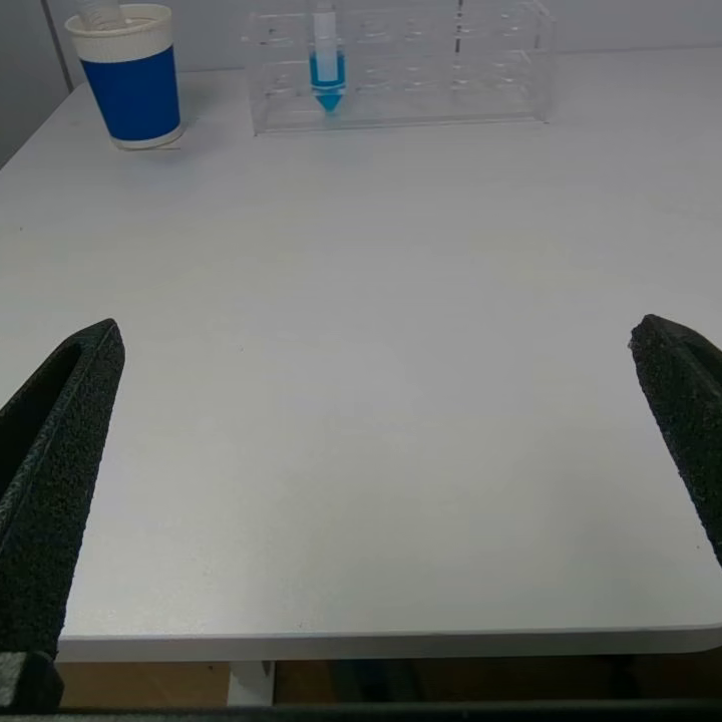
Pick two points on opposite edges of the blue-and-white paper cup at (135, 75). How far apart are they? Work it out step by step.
Physical size ≈ 6.5 cm
Edge pixels: (91, 87), (174, 66)
Size in the image = √((174 - 91)² + (87 - 66)²) = 86 px
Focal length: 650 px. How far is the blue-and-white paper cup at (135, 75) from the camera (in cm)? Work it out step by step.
Depth = focal length · physical size / size in the image = 650 · 6.5 / 86 = 49.1 cm
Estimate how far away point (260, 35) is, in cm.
64.1
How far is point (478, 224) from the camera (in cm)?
40.5
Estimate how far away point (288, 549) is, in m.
0.241
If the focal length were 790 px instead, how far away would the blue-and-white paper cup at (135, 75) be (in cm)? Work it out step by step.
Depth = focal length · physical size / size in the image = 790 · 6.5 / 86 = 59.7 cm
